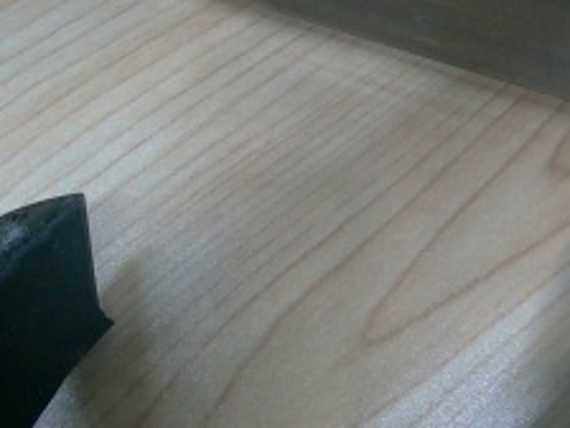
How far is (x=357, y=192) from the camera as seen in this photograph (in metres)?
0.107

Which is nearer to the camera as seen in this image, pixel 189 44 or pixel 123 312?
pixel 123 312

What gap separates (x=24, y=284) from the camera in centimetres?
7.0

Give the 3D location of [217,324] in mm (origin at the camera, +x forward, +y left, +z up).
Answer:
(98, 12, -19)

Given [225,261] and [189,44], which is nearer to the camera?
[225,261]

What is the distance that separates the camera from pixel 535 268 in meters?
0.100

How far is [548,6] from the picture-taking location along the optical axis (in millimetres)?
123

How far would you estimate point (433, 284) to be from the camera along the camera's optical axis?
0.099 metres

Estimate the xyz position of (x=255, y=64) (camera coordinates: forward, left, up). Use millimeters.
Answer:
(120, 6, 32)

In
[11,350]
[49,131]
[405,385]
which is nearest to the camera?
[11,350]

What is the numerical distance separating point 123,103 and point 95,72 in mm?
11

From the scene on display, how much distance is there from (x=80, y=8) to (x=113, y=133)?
0.036m

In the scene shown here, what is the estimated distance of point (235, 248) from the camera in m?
0.103

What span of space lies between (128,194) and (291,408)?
50mm

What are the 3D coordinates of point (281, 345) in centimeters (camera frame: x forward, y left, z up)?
(9.6, 0.1, -2.3)

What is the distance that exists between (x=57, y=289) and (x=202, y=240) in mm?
32

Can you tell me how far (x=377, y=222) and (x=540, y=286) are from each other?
3.2cm

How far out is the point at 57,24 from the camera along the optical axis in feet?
0.414

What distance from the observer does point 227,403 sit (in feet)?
0.303

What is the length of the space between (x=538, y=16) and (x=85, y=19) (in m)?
0.103

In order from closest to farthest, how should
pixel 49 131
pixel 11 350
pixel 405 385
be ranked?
pixel 11 350
pixel 405 385
pixel 49 131

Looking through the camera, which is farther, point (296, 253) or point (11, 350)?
point (296, 253)

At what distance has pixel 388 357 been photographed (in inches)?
3.72
